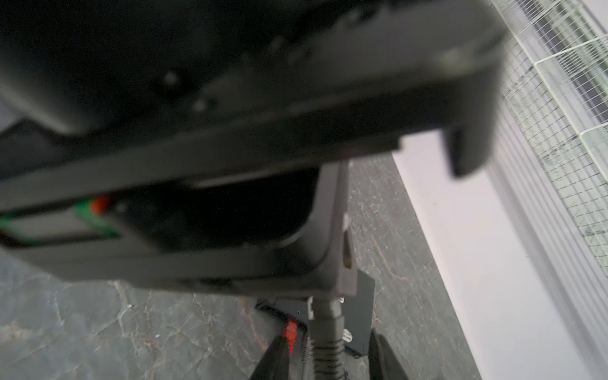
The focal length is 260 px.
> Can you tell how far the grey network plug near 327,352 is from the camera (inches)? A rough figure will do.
4
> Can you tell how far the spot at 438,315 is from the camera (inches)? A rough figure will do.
19
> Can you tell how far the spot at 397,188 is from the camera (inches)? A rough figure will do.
24
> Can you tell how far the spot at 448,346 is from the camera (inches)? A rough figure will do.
19
